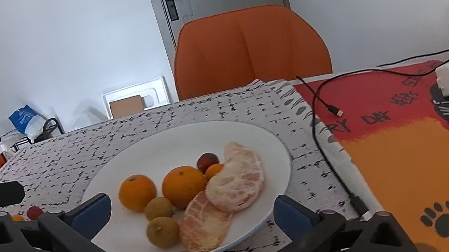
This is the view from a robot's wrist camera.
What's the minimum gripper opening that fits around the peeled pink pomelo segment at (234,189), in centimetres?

3.9

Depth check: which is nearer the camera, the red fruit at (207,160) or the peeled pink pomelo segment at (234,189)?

peeled pink pomelo segment

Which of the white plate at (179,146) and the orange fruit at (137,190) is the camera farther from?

white plate

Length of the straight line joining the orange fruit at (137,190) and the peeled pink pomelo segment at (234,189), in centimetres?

9.3

